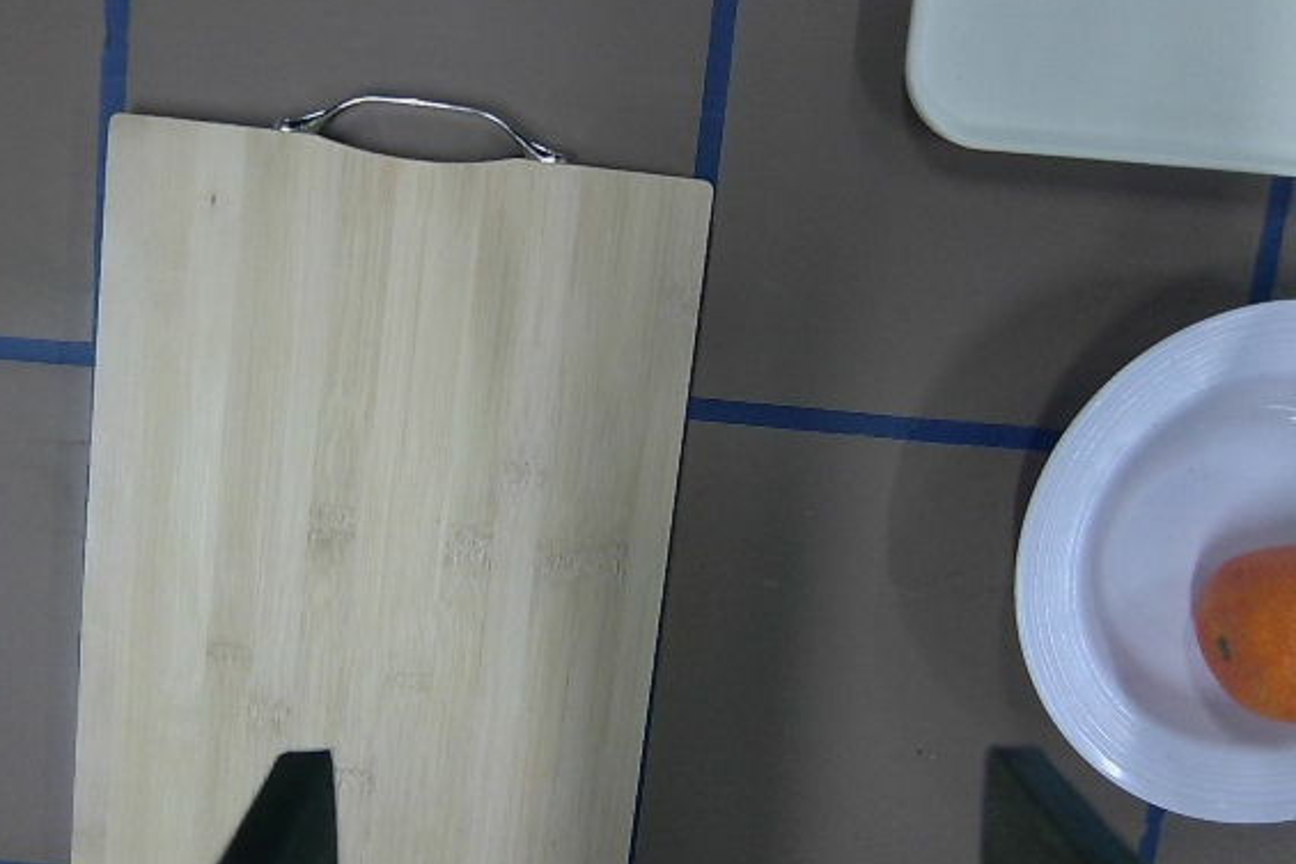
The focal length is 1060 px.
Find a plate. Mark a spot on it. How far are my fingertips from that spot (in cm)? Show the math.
Where the fingertips would meet: pixel (650, 777), depth ≈ 16.0 cm
Plate: pixel (1166, 482), depth ≈ 45.0 cm
Forward = object depth − fingertip depth = 45.0 − 16.0 = 29.0 cm
Right of the fingertips ≈ 24.1 cm
Down from the fingertips ≈ -2.1 cm
Total distance = √(forward² + right² + down²) = √(29.0² + 24.1² + (-2.1)²) = 37.8 cm
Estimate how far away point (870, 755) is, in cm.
47.4
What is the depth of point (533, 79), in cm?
42.9
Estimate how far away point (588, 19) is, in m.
0.426
